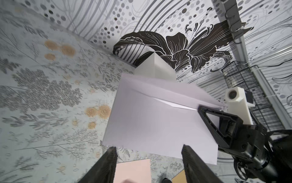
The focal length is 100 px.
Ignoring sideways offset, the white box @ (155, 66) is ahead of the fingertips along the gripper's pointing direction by 34.6 centimetres.
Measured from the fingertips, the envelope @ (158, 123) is 9.3 centimetres away.
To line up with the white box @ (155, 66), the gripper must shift right.
